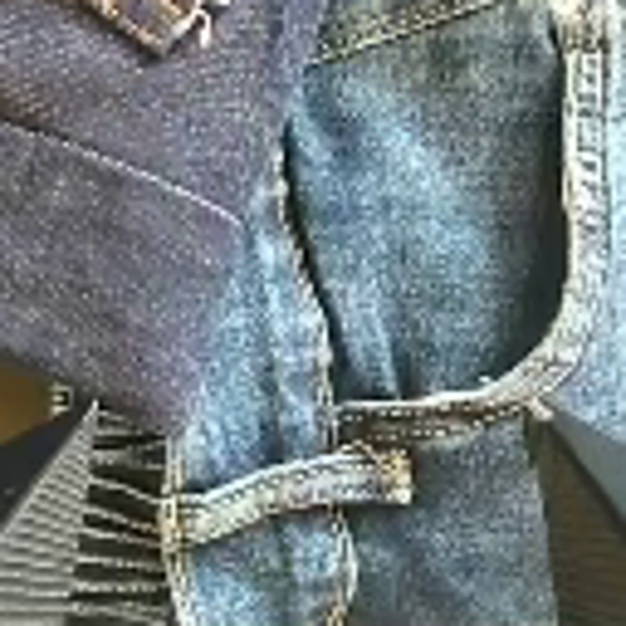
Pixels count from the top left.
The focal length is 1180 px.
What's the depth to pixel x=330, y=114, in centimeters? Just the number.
24.5
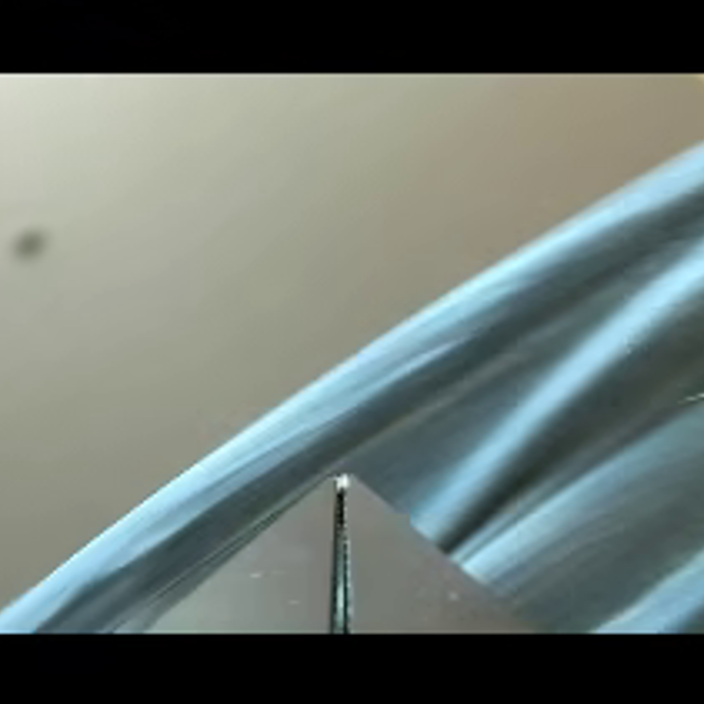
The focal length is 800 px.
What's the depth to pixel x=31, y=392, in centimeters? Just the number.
33.6
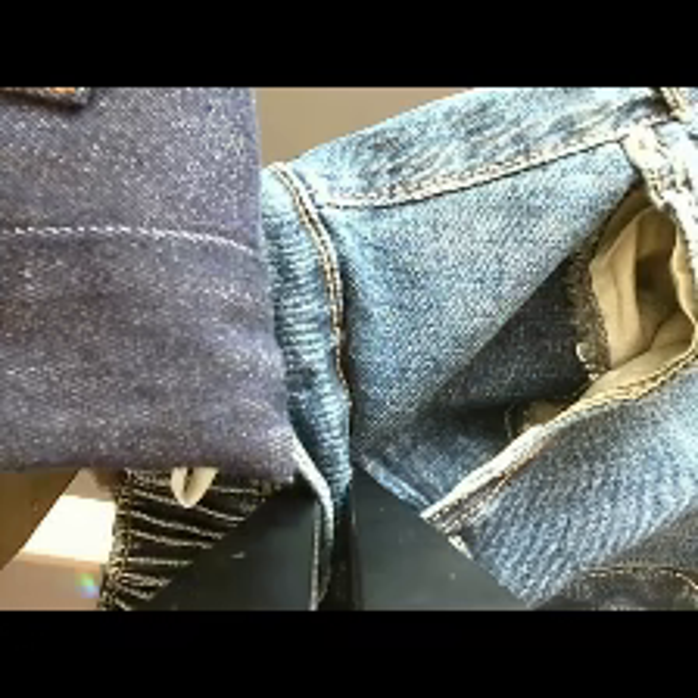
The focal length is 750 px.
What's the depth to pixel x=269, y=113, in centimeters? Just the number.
21.0
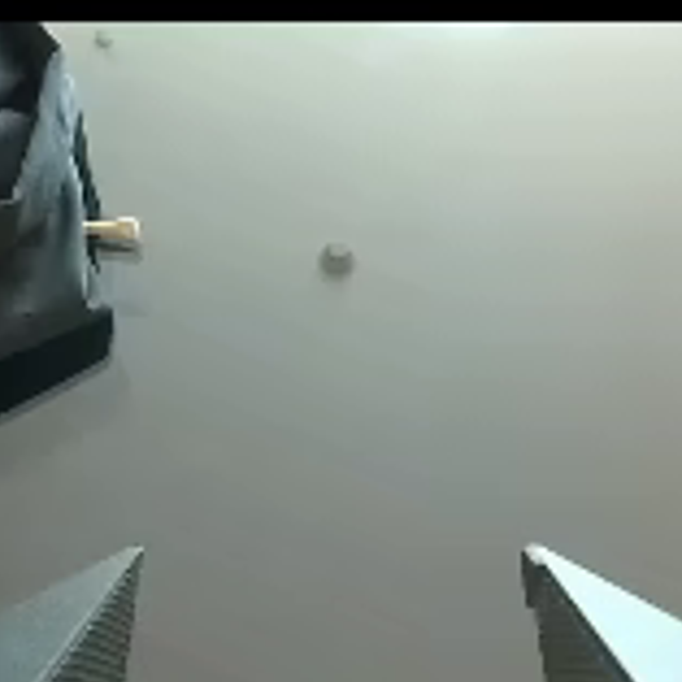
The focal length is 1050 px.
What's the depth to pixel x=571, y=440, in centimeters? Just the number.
45.7
